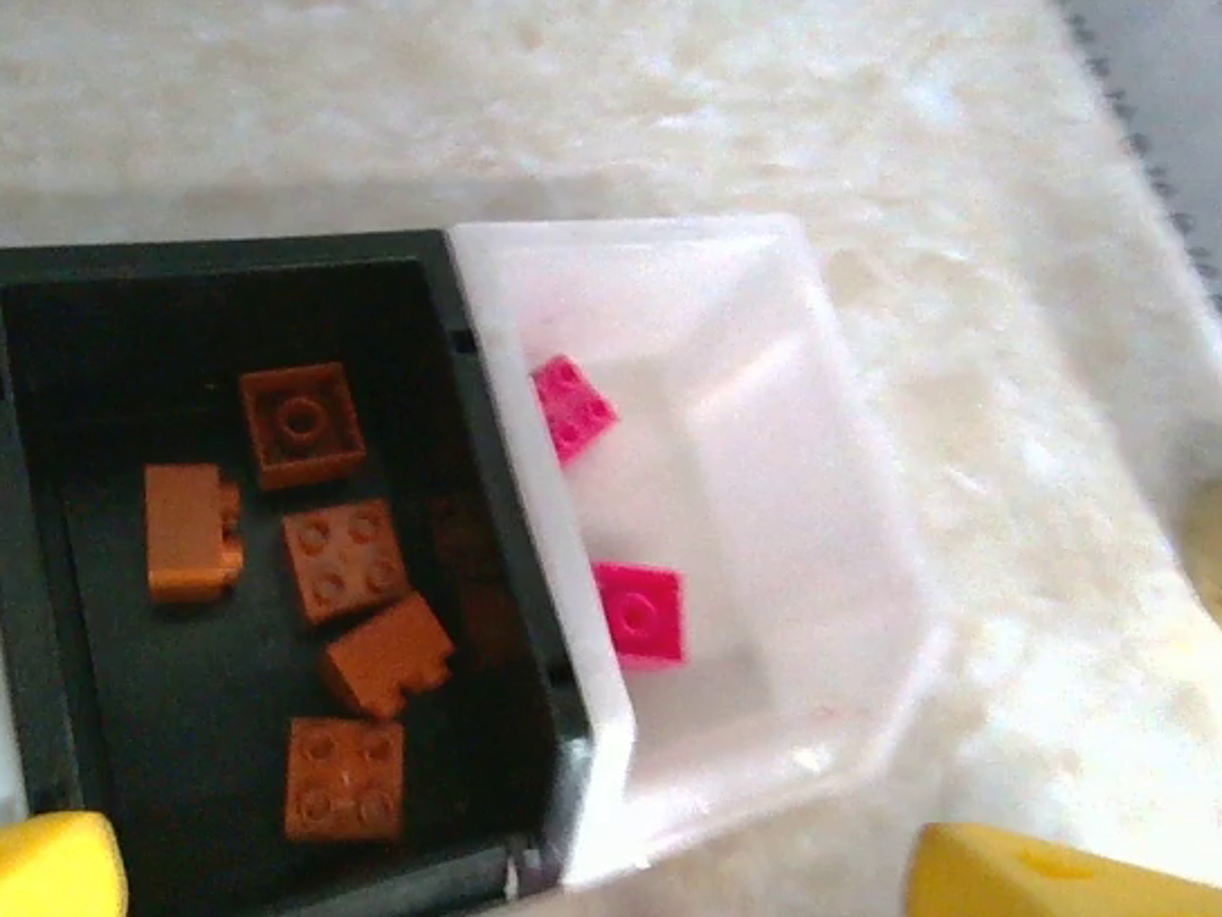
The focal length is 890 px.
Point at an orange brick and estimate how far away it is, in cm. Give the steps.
Location: (396, 652)
Edge pixels: (363, 624), (410, 694)
Span in pixels = √((410 − 363)² + (694 − 624)²) = 84 px
Actual span ≈ 2.4 cm
Distance = focal length × actual span / span in pixels = 890 × 2.4 / 84 = 25.4 cm
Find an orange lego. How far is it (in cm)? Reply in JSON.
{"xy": [192, 506], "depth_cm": 23.9}
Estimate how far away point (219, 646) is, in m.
0.26
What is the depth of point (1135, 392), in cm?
44.5
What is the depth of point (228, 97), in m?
0.32
